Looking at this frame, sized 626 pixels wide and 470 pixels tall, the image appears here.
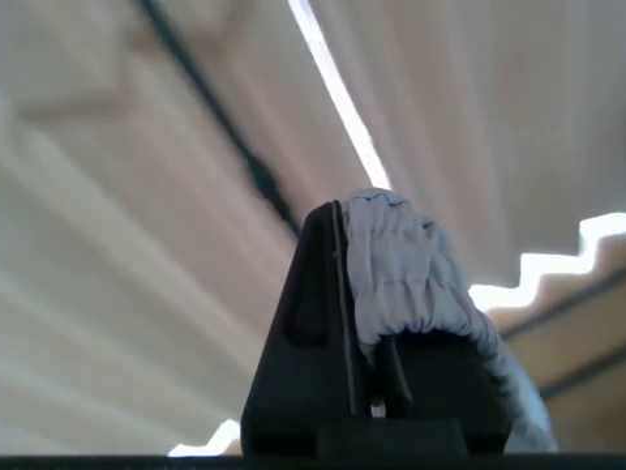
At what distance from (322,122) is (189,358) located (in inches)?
25.57

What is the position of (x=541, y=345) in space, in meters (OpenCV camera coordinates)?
(0.558, 0.268, 1.036)

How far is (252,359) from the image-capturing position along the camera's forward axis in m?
1.062

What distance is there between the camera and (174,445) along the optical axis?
1.220 metres

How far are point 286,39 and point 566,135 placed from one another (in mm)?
616

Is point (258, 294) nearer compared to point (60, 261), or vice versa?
point (60, 261)

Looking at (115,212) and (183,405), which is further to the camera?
(183,405)

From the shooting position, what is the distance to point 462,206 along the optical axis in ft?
2.987

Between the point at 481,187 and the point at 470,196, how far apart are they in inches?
1.17

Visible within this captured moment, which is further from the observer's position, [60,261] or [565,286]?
[565,286]

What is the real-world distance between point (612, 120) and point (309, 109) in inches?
26.03

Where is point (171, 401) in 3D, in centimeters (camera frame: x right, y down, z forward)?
(-35.8, 42.0, 108.5)

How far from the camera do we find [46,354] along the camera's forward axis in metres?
0.860

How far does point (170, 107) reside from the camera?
61.6 cm

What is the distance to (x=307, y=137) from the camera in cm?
71.9

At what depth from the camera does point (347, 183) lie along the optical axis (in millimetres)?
784

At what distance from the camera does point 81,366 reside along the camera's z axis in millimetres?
909

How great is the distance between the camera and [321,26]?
58.2 cm

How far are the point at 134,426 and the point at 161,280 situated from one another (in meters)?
0.524

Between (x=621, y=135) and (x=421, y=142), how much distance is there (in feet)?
1.596

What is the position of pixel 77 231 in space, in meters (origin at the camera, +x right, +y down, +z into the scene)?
(-0.399, -0.007, 0.725)
